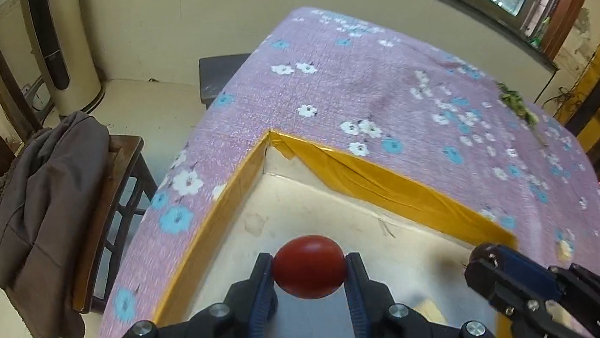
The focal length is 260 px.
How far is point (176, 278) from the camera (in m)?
0.110
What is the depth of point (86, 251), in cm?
36.7
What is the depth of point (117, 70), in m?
1.279
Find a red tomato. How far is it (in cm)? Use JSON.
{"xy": [307, 268], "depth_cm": 10.6}
